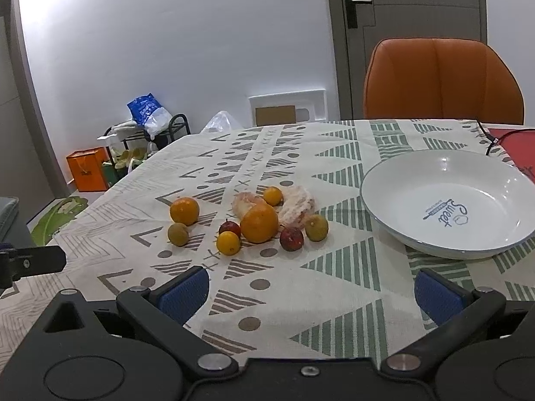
Q1. Could you estimate how far the white plate is from the camera in centimeters? Tell me briefly.
A1. 35.6 centimeters, roughly.

Q2. Could you tell me the width of the small orange fruit at (258, 223) in centimeters? Tell me briefly.
A2. Probably around 4.3 centimeters.

Q3. Checking: how far is the small orange fruit at (258, 223) from my camera right now in centimeters? Tell me briefly.
A3. 33.4 centimeters or so.

Q4. How far is the small orange fruit at (258, 223) located from the small dark red fruit at (292, 237) in centimeters? Tell me briefly.
A4. Roughly 3.9 centimeters.

